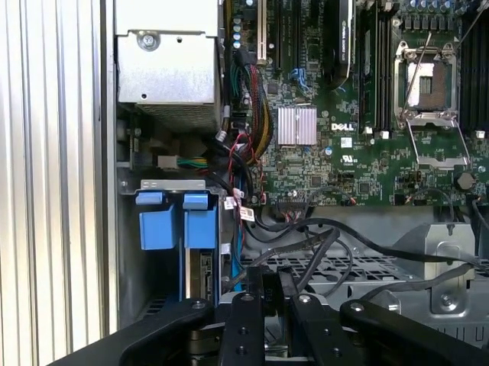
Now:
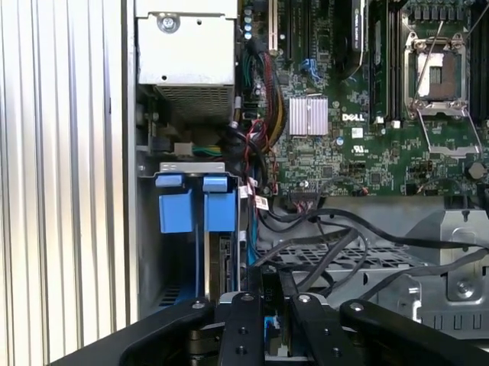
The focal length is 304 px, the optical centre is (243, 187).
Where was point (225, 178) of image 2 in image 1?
[205, 195]
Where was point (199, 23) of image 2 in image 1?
[179, 41]
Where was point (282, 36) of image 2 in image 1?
[271, 46]
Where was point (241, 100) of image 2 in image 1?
[230, 109]
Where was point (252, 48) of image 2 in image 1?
[239, 59]
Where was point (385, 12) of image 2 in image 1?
[374, 22]
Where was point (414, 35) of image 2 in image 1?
[404, 44]
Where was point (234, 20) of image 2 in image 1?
[215, 37]
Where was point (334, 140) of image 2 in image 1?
[323, 150]
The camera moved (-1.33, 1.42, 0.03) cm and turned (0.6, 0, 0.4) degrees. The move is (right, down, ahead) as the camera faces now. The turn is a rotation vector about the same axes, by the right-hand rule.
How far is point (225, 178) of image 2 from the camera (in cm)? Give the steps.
Same point in image 1: (205, 195)
Lens distortion: small
With the camera's turn undone = (205, 195) rotated by (-0.6, 0, -0.4) degrees = (205, 198)
Shift in x = 205 - 225 = -20 px
Pixels from centre = 205 - 243 = -38 px
Depth = (focal length * move right - pixels from centre * move ahead) / shift = (304 * (-1.33) - (-38) * 0.03) / (-20) = (-404.32 - (-1.14)) / (-20) = -403.18 / (-20) = 20.2 cm
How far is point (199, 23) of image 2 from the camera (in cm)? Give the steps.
Same point in image 1: (179, 41)
Lens distortion: small
With the camera's turn undone = (179, 41) rotated by (-0.6, 0, -0.4) degrees = (178, 45)
Shift in y = 45 - 23 = 22 px
Pixels from centre = 45 - 187 = -142 px
Depth = (focal length * move down - pixels from centre * move ahead) / shift = (304 * 1.42 - (-142) * 0.03) / 22 = (431.68 - (-4.26)) / 22 = 435.94 / 22 = 19.8 cm
